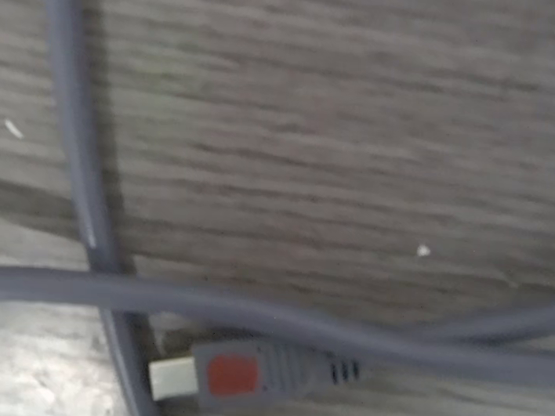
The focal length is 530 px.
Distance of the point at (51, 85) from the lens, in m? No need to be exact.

0.07 meters

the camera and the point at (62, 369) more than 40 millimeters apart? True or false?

true

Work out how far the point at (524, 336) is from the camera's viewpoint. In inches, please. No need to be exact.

4 inches

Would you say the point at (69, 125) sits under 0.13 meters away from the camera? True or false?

true

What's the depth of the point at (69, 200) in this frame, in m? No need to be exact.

0.08 meters

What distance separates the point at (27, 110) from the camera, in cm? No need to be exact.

7 centimeters

